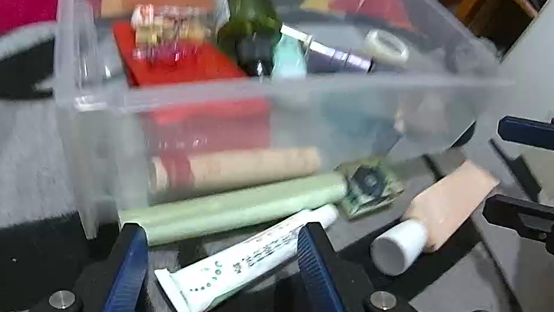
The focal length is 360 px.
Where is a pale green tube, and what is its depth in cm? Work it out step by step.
Pixel: (231, 210)
Edges: (230, 191), (237, 228)
Size in the image = √((237 - 230)² + (228 - 191)²) = 38 px
True size ≈ 1.5 cm
Distance = focal length · true size / size in the image = 360 · 1.5 / 38 = 14.2 cm
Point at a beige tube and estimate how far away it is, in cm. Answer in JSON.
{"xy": [454, 197], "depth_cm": 17.0}
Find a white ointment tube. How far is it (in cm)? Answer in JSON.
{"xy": [199, 286], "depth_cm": 12.1}
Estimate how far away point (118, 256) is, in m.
0.10
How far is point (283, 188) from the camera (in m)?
0.15
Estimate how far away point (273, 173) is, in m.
0.15
